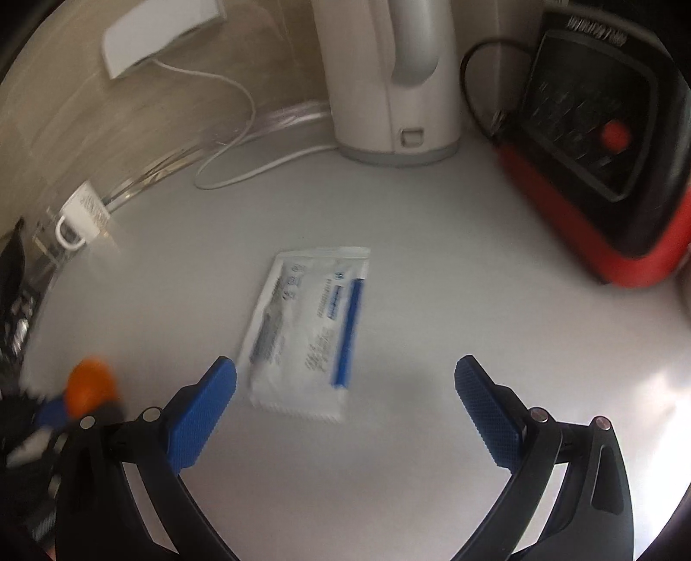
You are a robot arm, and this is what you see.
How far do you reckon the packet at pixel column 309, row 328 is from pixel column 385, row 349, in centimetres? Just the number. 4.5
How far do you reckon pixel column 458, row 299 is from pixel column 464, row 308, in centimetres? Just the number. 0.7
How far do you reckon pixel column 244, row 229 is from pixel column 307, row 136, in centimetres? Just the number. 19.6
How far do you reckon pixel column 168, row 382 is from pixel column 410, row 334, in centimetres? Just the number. 16.0
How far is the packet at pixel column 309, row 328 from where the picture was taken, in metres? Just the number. 0.152
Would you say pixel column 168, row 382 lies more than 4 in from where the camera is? yes
